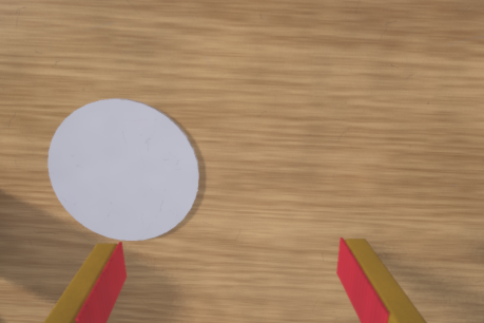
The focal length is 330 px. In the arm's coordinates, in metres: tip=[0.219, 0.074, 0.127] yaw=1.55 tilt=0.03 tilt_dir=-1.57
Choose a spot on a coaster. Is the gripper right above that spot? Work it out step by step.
Coaster: pixel (123, 169)
Where the gripper would land: (234, 159)
Error right in the picture ≈ -0.070 m
Error up in the picture ≈ -0.004 m
Picture right, in the arm's axes = (cos(yaw), sin(yaw)) = (cos(1.55), sin(1.55)) = (0.021, 1.000)
Picture up, in the arm's axes = (-sin(yaw), cos(yaw)) = (-1.000, 0.021)
Move = error right × picture right + error up × picture up = -0.070 × (0.021, 1.000) + (-0.004) × (-1.000, 0.021) = (0.003, -0.070) m
Target = tip + move = (0.219, 0.074) + (0.003, -0.070) = (0.222, 0.004) m
Length of the move = √(0.003² + (-0.070)²) = 0.070 m
Lined up (within 0.02 m)? 0.070 ≥ 0.02, so no
